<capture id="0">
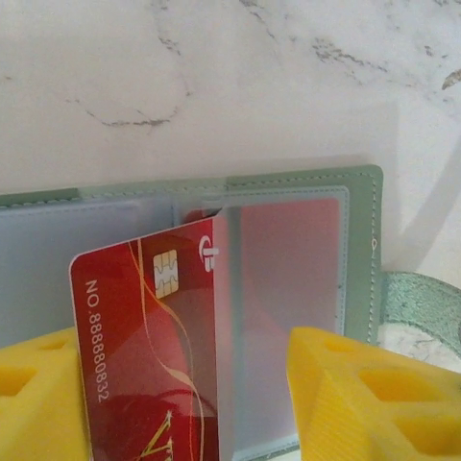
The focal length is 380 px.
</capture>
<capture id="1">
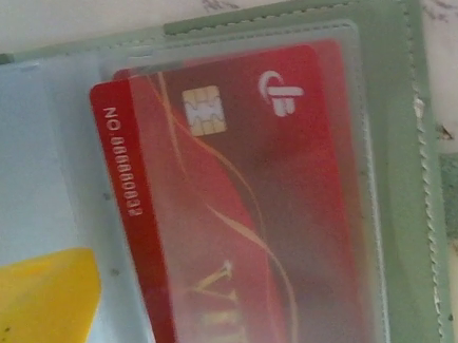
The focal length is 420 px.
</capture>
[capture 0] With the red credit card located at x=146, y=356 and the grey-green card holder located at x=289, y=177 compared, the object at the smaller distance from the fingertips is the red credit card.
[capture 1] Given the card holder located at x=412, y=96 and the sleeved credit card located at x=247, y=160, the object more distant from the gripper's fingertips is the card holder.
